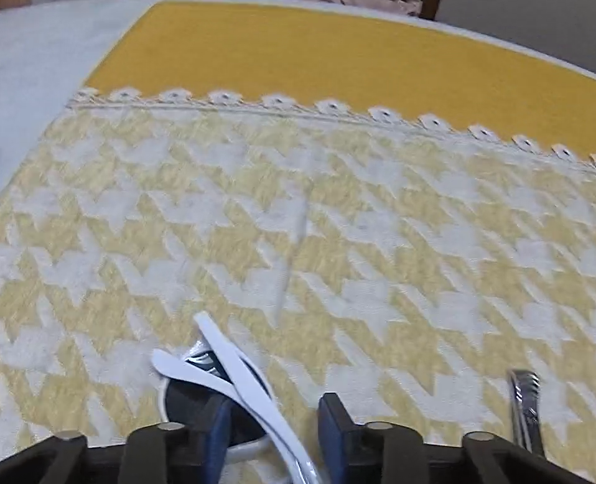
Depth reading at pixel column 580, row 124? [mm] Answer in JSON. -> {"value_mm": 338}
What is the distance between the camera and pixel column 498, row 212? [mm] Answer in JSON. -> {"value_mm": 252}
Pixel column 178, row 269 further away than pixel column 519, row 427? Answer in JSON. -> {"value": true}
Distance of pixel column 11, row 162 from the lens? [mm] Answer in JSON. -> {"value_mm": 252}
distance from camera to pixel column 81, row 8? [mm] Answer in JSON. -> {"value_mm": 414}
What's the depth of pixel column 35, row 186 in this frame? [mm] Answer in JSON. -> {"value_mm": 235}
